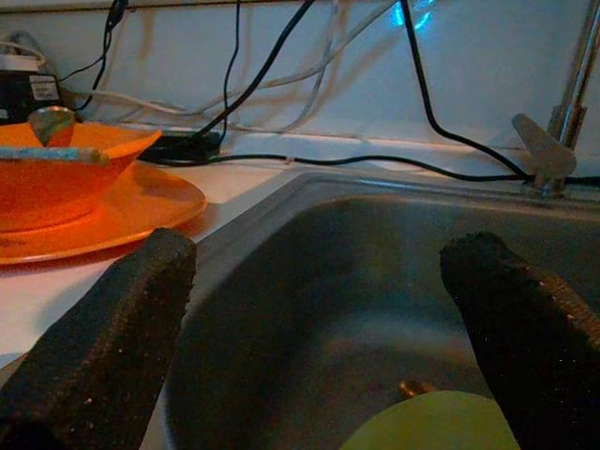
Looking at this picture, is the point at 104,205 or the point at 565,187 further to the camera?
the point at 565,187

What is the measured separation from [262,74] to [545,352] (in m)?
0.39

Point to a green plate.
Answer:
(441,423)

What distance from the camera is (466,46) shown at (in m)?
0.39

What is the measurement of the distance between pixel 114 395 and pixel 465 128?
43.2 centimetres

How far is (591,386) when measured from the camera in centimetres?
6.0

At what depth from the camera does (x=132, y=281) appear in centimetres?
7.1

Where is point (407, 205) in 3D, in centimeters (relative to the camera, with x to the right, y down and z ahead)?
(10.7, -1.3, 37.9)

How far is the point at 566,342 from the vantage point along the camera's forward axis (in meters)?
0.06

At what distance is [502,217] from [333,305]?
0.610 feet

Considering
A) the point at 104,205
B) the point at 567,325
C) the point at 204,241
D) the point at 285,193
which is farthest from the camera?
the point at 285,193

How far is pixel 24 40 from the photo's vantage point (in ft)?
1.93

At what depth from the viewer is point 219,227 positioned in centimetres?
28.5

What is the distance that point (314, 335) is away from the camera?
14.62 inches

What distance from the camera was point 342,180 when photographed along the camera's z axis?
409 mm

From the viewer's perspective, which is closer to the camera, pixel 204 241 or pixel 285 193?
pixel 204 241

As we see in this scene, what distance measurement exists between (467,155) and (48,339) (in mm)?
442

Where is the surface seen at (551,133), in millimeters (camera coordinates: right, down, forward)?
(248, -84, 371)
